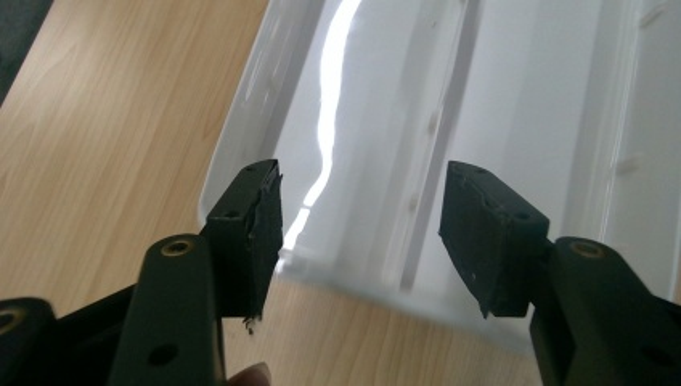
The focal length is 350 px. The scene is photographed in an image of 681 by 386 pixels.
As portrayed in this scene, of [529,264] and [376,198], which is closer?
[529,264]

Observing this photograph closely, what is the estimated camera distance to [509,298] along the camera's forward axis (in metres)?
0.080

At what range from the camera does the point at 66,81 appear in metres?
0.324

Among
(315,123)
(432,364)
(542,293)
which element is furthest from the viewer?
(315,123)

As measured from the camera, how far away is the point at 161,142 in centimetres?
30.0

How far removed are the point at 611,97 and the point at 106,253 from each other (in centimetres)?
41.6

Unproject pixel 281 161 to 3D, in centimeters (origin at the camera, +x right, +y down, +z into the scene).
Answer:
(-4.6, -2.5, 28.1)

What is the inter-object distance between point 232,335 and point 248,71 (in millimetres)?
217

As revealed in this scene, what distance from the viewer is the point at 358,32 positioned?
0.971 ft

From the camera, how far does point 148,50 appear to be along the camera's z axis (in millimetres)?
321

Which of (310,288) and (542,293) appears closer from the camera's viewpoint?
(542,293)

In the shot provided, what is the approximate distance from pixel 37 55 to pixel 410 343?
426mm

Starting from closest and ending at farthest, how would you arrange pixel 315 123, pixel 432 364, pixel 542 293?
1. pixel 542 293
2. pixel 432 364
3. pixel 315 123

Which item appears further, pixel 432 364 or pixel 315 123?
pixel 315 123

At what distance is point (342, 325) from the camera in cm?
25.4

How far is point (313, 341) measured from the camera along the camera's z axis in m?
0.254

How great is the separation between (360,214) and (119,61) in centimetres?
26.7

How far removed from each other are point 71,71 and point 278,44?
0.201 meters

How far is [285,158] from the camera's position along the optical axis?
0.921 feet

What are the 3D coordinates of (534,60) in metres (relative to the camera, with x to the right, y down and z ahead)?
(0.156, -0.105, 0.275)

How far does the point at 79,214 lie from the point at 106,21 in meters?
0.187

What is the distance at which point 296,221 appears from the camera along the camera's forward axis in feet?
0.884

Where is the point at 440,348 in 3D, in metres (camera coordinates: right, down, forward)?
(0.072, 0.109, 0.243)
